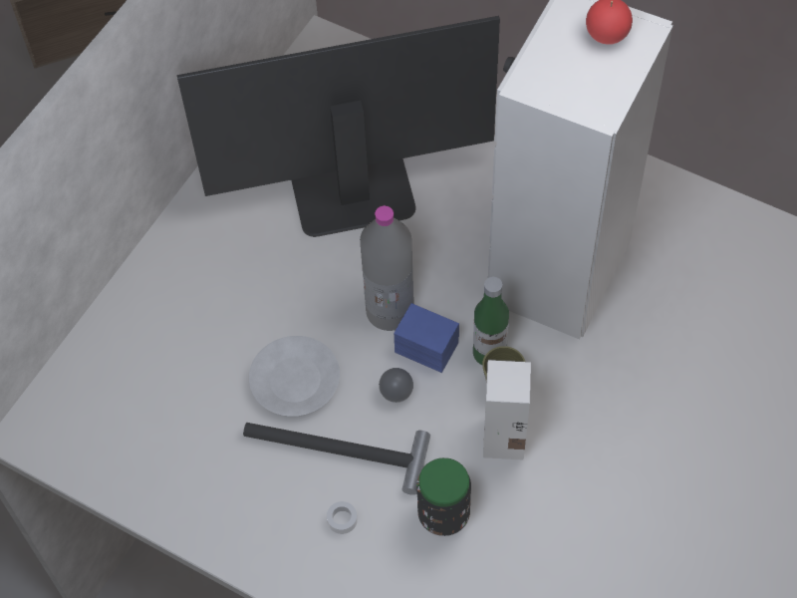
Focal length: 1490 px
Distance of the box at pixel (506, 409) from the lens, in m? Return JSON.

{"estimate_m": 2.40}

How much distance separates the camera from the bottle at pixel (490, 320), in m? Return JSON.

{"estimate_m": 2.53}

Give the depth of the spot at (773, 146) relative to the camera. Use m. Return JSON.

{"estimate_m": 3.97}

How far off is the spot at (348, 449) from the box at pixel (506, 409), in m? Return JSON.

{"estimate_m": 0.31}

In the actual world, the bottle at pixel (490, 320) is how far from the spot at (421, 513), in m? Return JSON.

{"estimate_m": 0.35}

